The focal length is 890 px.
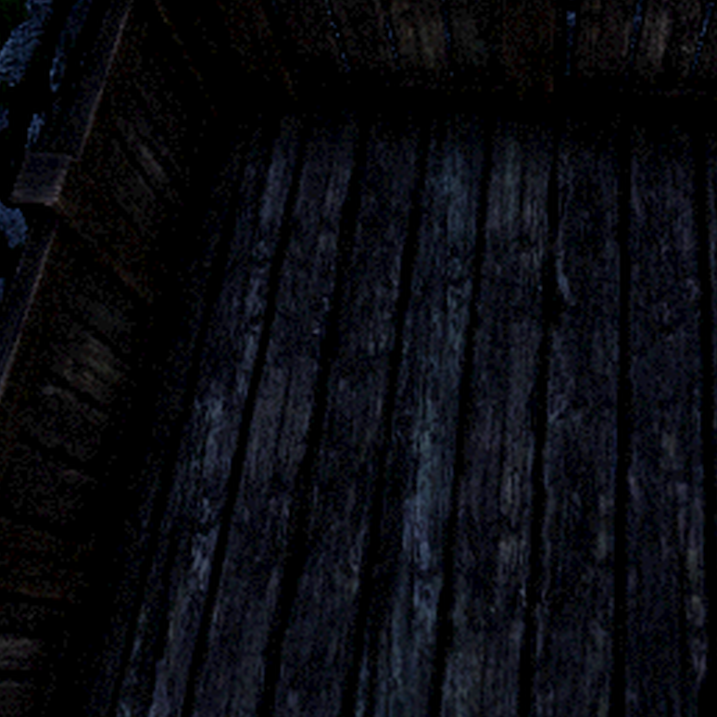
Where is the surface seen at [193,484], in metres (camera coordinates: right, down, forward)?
(-0.61, 0.43, 3.30)

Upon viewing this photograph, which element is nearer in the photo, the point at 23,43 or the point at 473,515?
the point at 23,43

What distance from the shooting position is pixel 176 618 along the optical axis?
318cm

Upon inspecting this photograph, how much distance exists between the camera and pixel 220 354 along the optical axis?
344 cm

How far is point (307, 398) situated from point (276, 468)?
0.27 meters

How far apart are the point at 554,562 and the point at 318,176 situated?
1626 mm

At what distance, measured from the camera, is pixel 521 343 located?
3293mm

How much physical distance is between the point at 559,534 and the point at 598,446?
1.02ft

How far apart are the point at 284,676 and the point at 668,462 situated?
1.38 metres

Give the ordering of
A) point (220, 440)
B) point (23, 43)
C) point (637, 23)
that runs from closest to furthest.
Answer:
point (23, 43)
point (637, 23)
point (220, 440)

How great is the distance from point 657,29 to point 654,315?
97cm

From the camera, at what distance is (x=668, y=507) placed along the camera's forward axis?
121 inches

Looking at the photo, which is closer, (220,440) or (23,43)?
(23,43)

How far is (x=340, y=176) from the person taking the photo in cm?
359

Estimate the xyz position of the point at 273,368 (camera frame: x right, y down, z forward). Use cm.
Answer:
(-33, 2, 339)

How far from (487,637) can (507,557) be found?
0.79 feet

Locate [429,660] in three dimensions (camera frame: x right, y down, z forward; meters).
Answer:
(0.18, 0.88, 3.05)

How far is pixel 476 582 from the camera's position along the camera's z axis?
3.09 meters

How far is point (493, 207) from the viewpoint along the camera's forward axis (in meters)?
3.46

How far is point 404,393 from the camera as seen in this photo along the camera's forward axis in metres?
3.30

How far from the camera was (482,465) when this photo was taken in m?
3.19

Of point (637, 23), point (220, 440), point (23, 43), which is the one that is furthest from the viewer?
point (220, 440)
